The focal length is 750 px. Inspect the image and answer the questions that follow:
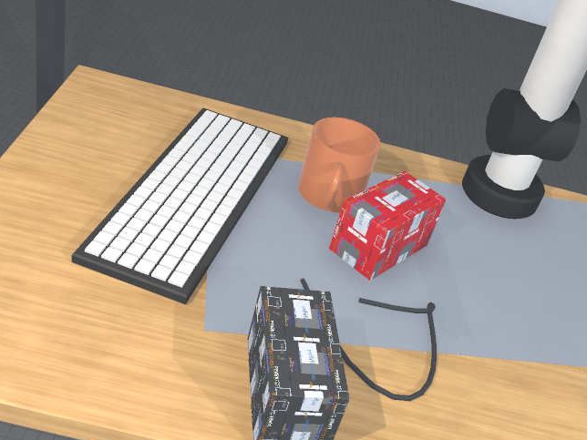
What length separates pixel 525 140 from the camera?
96.6 centimetres

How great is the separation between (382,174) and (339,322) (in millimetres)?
312

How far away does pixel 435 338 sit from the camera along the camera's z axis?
0.81 meters

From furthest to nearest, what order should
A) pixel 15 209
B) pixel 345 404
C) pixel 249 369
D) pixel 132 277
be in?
pixel 15 209 > pixel 132 277 > pixel 249 369 > pixel 345 404

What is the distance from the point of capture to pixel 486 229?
39.56 inches

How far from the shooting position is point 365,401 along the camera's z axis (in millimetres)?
734

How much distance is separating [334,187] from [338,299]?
14.1 cm

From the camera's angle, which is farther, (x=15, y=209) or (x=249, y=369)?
(x=15, y=209)

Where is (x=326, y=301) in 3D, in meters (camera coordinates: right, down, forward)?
(0.032, 0.078, 0.718)

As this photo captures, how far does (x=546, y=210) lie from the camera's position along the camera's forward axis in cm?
107.2

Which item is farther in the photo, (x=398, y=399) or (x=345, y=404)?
(x=398, y=399)

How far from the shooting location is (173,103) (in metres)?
1.09

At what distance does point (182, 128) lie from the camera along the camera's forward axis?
104.2 centimetres

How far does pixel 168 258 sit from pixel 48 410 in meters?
0.21

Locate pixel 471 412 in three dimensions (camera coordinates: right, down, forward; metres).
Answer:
(0.179, 0.193, 0.750)

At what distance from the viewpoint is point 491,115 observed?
1.02m

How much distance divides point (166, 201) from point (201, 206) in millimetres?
41
